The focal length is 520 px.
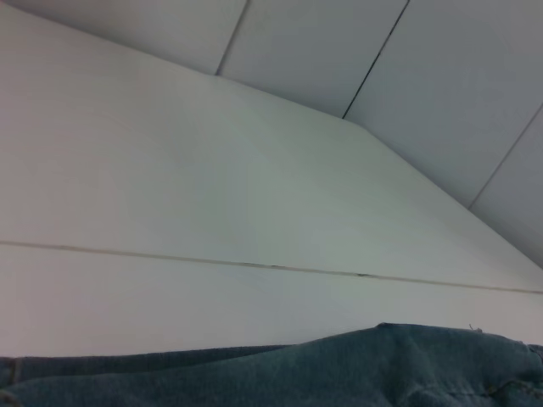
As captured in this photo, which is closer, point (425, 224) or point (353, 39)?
point (425, 224)

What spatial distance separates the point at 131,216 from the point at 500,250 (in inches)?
23.57

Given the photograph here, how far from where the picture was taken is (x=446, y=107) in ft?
3.349

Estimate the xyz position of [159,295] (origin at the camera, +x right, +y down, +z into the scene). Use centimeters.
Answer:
(-6.9, 5.8, 33.6)

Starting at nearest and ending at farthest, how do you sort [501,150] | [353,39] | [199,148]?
1. [199,148]
2. [501,150]
3. [353,39]

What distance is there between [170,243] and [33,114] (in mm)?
200

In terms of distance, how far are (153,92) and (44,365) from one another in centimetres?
51.3

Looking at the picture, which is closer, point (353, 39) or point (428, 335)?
point (428, 335)

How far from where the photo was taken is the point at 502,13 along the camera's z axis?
955 mm

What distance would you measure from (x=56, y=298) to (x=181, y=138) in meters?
0.331

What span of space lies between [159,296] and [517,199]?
756 mm

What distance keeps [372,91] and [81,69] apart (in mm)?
683

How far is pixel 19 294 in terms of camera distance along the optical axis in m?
0.284

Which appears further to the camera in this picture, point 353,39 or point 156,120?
point 353,39

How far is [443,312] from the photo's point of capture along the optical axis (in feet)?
1.670

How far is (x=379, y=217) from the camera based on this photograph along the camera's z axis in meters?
0.673

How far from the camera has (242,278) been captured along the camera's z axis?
0.398 metres

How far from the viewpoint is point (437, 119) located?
1034 millimetres

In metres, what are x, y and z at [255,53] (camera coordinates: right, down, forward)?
(-0.019, -0.286, 0.968)

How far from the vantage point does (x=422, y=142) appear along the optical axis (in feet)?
3.451

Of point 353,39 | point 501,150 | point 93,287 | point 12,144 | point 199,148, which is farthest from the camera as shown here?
point 353,39

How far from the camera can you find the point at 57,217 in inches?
14.18

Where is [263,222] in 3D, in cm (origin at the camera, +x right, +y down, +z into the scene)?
(-0.3, 1.5, 50.1)
